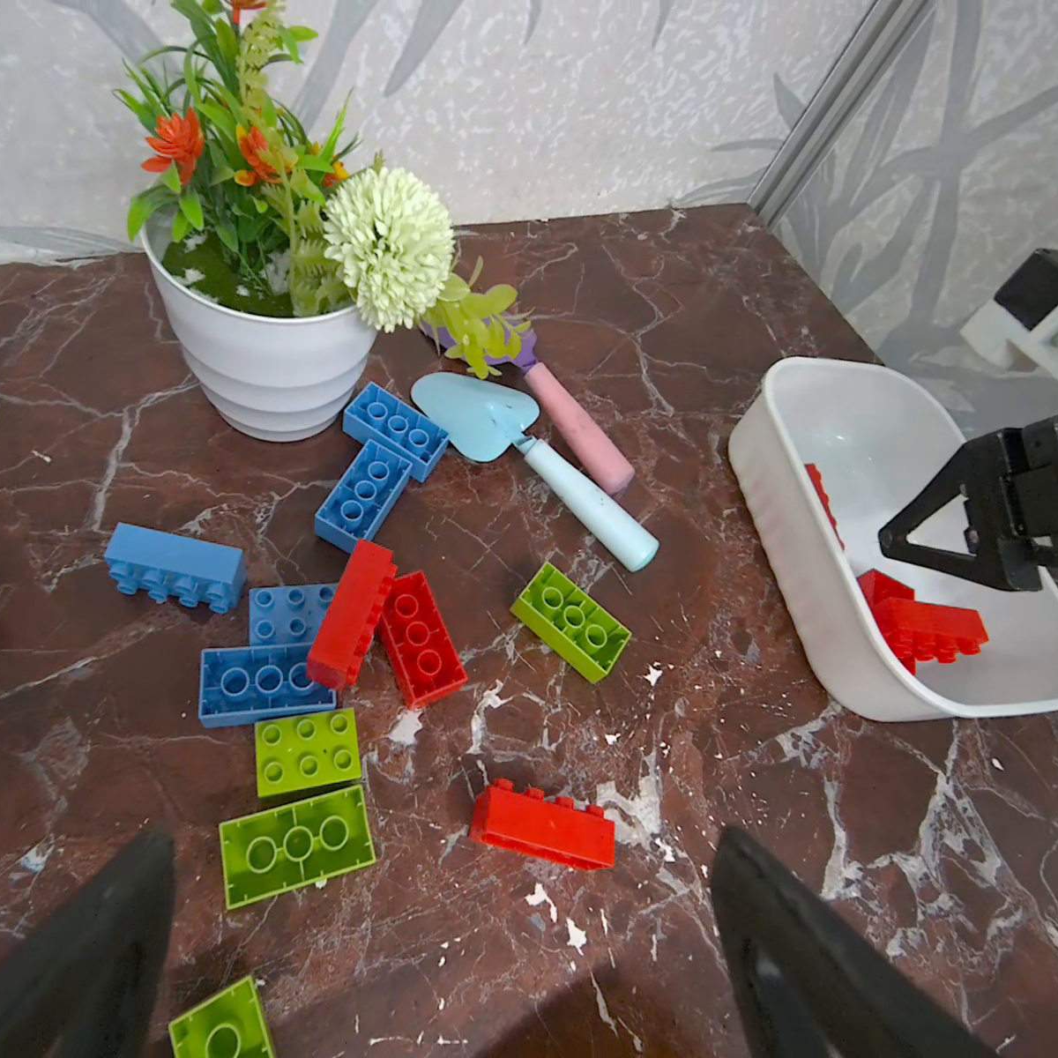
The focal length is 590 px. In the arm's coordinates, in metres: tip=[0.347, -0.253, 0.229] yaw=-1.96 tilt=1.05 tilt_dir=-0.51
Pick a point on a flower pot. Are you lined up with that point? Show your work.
Flower pot: at (271, 367)
Going straight down, the gripper lands at: (337, 912)
Gap right in the picture ≈ -0.060 m
Gap up in the picture ≈ 0.223 m
Picture right, in the arm's axes = (cos(yaw), sin(yaw)) = (cos(-1.96), sin(-1.96)) = (-0.379, -0.925)
Picture up, in the arm's axes = (-sin(yaw), cos(yaw)) = (0.925, -0.379)
Move = gap right × picture right + gap up × picture up = -0.060 × (-0.379, -0.925) + 0.223 × (0.925, -0.379) = (0.229, -0.029) m
New position = tip + move = (0.347, -0.253) + (0.229, -0.029) = (0.576, -0.282) m
Distance to move = √(0.229² + (-0.029)²) = 0.231 m
Lined up (within 0.02 m)? 0.231 ≥ 0.02, so no
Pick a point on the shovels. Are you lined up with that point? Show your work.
Shovels: at (479, 417)
Going straight down, the gripper lands at: (337, 912)
Gap right in the picture ≈ 0.067 m
Gap up in the picture ≈ 0.263 m
Picture right, in the arm's axes = (cos(yaw), sin(yaw)) = (cos(-1.96), sin(-1.96)) = (-0.379, -0.925)
Picture up, in the arm's axes = (-sin(yaw), cos(yaw)) = (0.925, -0.379)
Move = gap right × picture right + gap up × picture up = 0.067 × (-0.379, -0.925) + 0.263 × (0.925, -0.379) = (0.218, -0.162) m
New position = tip + move = (0.347, -0.253) + (0.218, -0.162) = (0.565, -0.415) m
Distance to move = √(0.218² + (-0.162)²) = 0.272 m
Lined up (within 0.02 m)? 0.272 ≥ 0.02, so no
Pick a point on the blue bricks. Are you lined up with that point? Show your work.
Blue bricks: at (175, 567)
Going straight down, the gripper lands at: (337, 912)
Gap right in the picture ≈ -0.096 m
Gap up in the picture ≈ 0.138 m
Picture right, in the arm's axes = (cos(yaw), sin(yaw)) = (cos(-1.96), sin(-1.96)) = (-0.379, -0.925)
Picture up, in the arm's axes = (-sin(yaw), cos(yaw)) = (0.925, -0.379)
Move = gap right × picture right + gap up × picture up = -0.096 × (-0.379, -0.925) + 0.138 × (0.925, -0.379) = (0.164, 0.036) m
New position = tip + move = (0.347, -0.253) + (0.164, 0.036) = (0.511, -0.217) m
Distance to move = √(0.164² + 0.036²) = 0.168 m
Lined up (within 0.02 m)? 0.168 ≥ 0.02, so no
